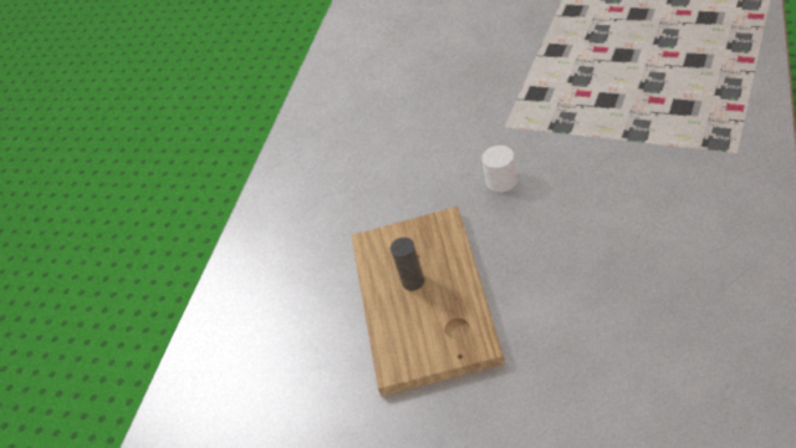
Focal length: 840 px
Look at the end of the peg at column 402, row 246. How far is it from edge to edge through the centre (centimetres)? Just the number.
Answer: 2.0
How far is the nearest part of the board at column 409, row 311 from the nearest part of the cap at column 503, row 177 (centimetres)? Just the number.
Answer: 3.8
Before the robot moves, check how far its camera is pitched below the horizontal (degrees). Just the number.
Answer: 46
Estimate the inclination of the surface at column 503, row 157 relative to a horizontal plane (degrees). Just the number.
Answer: 1
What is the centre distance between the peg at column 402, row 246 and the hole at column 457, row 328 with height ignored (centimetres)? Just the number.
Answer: 6.2
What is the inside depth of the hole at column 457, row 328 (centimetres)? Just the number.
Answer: 0.5
